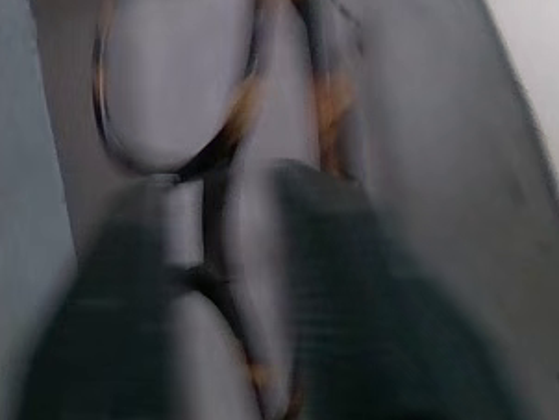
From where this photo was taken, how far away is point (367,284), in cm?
Approximately 7.4 centimeters.
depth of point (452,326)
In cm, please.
Approximately 7.2 centimeters.
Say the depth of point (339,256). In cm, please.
Approximately 7.7 centimeters.
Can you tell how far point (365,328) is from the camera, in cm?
Approximately 7.0 centimeters.
